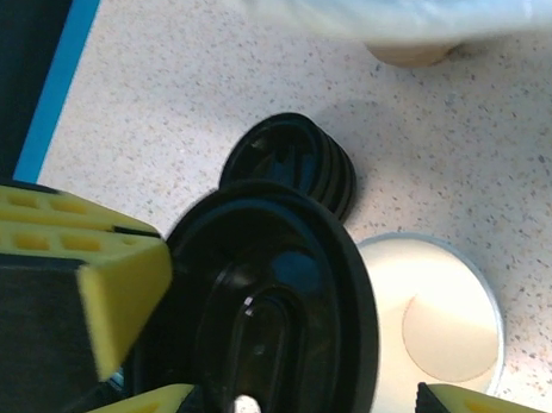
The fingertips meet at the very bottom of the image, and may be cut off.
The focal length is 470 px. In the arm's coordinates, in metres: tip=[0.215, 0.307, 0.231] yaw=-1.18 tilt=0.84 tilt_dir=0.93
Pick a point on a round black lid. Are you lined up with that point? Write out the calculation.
Round black lid: at (265, 349)
Where the gripper would land if lowered straight down: (329, 402)
Offset right in the image ~ -0.030 m
Offset up in the image ~ 0.011 m
Image right, in the arm's axes = (cos(yaw), sin(yaw)) = (cos(-1.18), sin(-1.18)) = (0.381, -0.925)
Image up, in the arm's axes = (-sin(yaw), cos(yaw)) = (0.925, 0.381)
Move = offset right * image right + offset up * image up = -0.030 * (0.381, -0.925) + 0.011 * (0.925, 0.381) = (-0.001, 0.032) m
Goal = tip + move = (0.215, 0.307) + (-0.001, 0.032) = (0.214, 0.339) m
Length of the move = sqrt((-0.001)**2 + 0.032**2) = 0.032 m
Lined up (within 0.02 m)? 0.032 >= 0.02, so no
